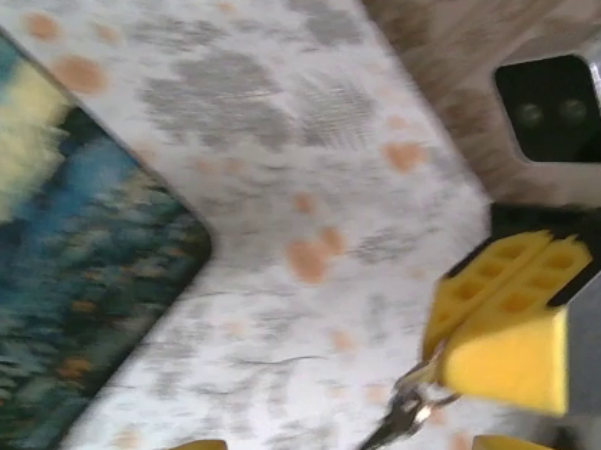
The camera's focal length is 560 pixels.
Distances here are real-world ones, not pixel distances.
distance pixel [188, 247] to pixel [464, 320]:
14.0 cm
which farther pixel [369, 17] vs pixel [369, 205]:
Pixel [369, 17]
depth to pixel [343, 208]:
49.8 cm
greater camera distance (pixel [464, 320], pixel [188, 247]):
Pixel [188, 247]
